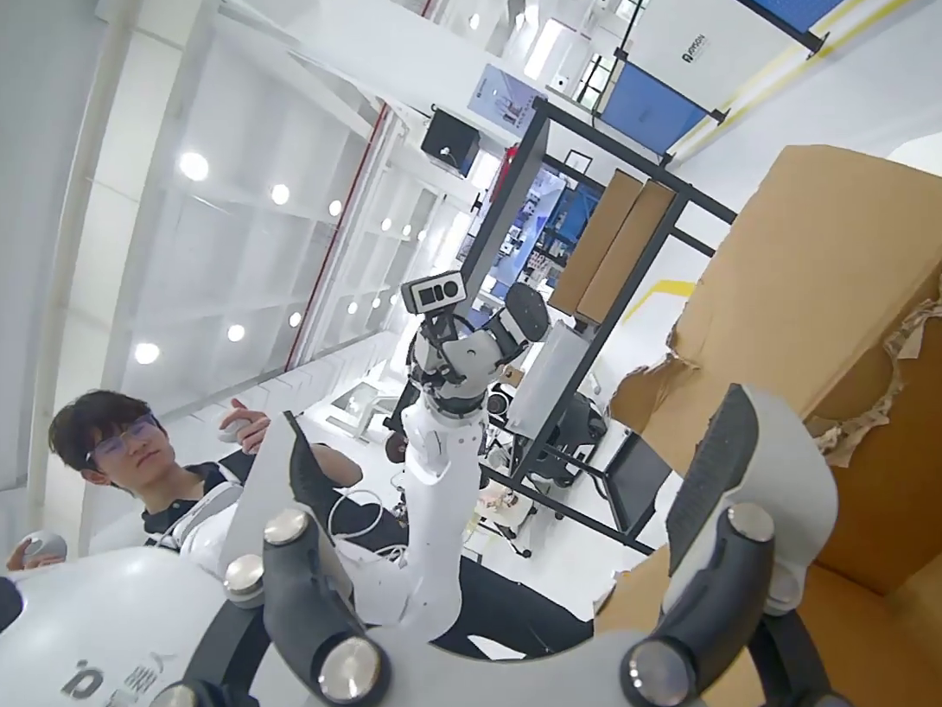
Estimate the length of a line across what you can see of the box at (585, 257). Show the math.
Real size ≈ 32.7 cm
Edge pixels: (557, 309), (630, 176)
Apparent size = sqrt((630 - 557)^2 + (309 - 176)^2) = 152 px
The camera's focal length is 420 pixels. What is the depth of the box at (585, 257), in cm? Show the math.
Depth = focal length * real size / apparent size = 420 * 32.7 / 152 = 90.4 cm
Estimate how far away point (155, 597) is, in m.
0.297
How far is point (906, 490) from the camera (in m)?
0.259
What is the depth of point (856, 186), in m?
0.256
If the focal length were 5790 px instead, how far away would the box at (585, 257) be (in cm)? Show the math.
Depth = focal length * real size / apparent size = 5790 * 32.7 / 152 = 1245.6 cm
